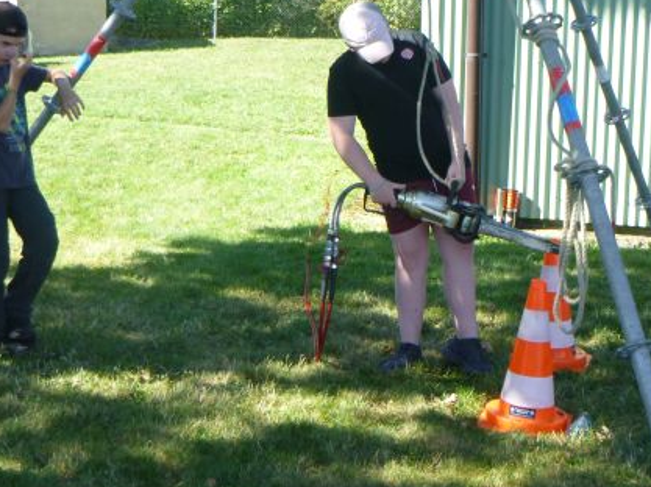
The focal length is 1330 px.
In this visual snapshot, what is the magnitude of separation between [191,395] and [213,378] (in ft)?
0.91

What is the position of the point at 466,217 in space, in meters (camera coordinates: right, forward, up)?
(0.58, 5.59, 0.11)

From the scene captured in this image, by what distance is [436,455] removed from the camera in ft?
16.3

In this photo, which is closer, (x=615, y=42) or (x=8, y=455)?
(x=8, y=455)

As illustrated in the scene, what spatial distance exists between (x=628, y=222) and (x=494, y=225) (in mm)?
3994

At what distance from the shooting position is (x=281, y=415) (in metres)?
5.34

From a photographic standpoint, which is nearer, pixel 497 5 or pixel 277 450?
pixel 277 450

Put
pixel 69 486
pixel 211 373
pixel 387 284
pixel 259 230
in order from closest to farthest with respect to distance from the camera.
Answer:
pixel 69 486 → pixel 211 373 → pixel 387 284 → pixel 259 230

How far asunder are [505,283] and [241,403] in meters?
2.64

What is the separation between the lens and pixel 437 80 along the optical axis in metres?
5.86

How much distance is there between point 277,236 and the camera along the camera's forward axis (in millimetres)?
8869

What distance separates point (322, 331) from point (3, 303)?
57.9 inches

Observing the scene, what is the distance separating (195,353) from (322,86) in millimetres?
12147

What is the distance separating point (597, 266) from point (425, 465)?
371 cm

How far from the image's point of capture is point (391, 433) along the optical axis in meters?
5.20

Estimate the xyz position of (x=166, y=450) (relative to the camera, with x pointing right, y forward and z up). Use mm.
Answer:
(-593, 4963, -770)

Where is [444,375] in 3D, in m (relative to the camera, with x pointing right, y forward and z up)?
(0.52, 5.90, -0.58)

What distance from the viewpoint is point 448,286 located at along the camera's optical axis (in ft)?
19.5

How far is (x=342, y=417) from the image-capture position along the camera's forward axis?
534 centimetres

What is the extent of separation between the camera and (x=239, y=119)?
46.6ft

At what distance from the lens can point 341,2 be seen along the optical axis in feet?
95.3

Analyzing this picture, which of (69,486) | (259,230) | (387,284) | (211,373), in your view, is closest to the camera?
(69,486)

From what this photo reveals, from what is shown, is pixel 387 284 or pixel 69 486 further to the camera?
pixel 387 284
